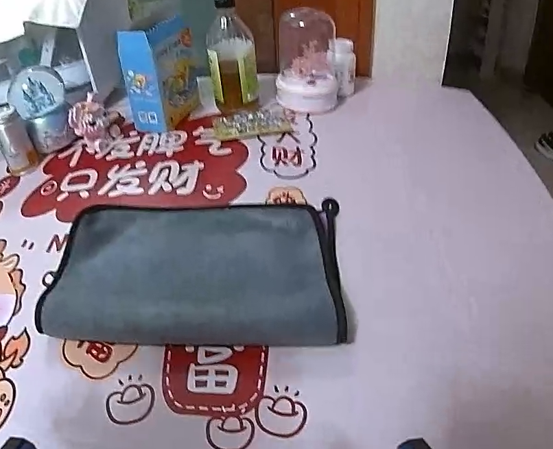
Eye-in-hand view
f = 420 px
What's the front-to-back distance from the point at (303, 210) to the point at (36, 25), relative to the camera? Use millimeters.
~97 mm.
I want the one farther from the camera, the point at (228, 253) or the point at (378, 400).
The point at (228, 253).
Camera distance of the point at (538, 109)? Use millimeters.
~2545 mm.
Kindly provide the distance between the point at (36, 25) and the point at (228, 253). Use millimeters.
~546 mm.
